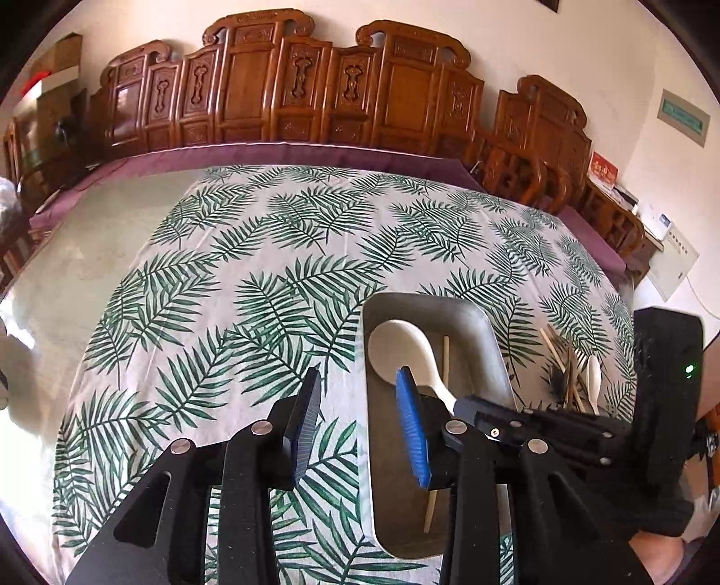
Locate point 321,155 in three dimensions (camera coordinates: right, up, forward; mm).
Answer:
(-140, 548, 890)

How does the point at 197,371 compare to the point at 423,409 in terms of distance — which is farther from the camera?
the point at 197,371

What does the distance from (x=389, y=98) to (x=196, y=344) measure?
1181 mm

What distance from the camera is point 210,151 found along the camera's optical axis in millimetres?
861

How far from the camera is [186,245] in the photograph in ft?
1.056

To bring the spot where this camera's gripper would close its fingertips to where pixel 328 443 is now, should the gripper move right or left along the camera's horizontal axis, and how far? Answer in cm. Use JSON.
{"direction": "left", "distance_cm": 2.4}

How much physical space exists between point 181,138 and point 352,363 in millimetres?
1340

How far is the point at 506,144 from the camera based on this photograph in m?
0.778

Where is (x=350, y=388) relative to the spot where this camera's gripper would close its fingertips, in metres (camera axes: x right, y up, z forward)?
(-0.008, -0.036, 0.101)

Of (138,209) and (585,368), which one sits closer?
(585,368)

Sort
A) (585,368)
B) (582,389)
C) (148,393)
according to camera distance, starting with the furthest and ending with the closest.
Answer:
(585,368) → (582,389) → (148,393)

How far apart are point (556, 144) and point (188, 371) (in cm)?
171.7

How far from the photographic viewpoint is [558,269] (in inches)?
17.12

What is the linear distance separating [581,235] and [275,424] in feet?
4.155

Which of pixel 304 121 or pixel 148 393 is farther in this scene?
pixel 304 121

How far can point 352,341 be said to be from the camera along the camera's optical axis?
0.867 ft

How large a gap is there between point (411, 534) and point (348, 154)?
107.4 centimetres

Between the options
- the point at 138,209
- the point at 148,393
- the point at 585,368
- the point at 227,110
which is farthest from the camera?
the point at 227,110

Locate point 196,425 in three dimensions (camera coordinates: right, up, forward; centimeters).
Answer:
(-13.3, -9.7, 18.3)

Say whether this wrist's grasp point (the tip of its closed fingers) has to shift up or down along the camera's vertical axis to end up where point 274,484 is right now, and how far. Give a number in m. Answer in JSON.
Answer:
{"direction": "down", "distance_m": 0.019}

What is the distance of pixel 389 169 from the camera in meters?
0.874

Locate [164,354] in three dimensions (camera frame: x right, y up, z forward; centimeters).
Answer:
(-18.9, -4.7, 21.7)

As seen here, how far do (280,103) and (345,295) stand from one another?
1076mm

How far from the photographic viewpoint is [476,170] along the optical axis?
0.989 m

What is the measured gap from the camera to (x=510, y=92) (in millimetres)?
890

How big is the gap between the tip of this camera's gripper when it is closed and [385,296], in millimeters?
117

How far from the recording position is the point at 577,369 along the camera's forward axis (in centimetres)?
26.6
